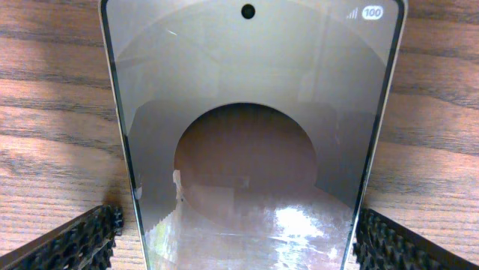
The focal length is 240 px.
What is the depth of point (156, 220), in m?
0.089
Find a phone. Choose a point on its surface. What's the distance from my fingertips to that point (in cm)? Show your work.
Where the fingertips would meet: pixel (239, 221), depth ≈ 9.5 cm
Phone: pixel (251, 79), depth ≈ 6.8 cm
Ahead = object depth - fingertip depth = 6.8 - 9.5 = -2.7 cm
Right of the fingertips ≈ 0.4 cm
Down from the fingertips ≈ -4.9 cm
Straight-line distance = √(ahead² + right² + down²) = √((-2.7)² + 0.4² + (-4.9)²) = 5.6 cm
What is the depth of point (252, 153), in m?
0.077
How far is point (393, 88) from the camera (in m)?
0.076
